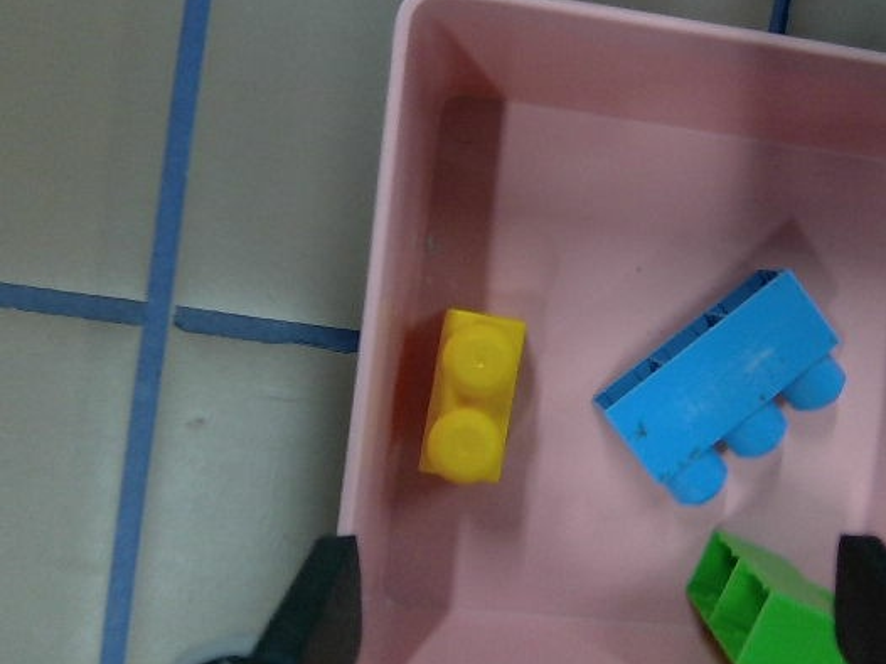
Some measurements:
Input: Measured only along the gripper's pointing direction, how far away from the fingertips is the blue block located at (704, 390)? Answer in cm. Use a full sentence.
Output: The gripper's remaining advance to be level with the blue block located at (704, 390) is 15.1 cm.
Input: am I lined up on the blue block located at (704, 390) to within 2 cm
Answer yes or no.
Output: no
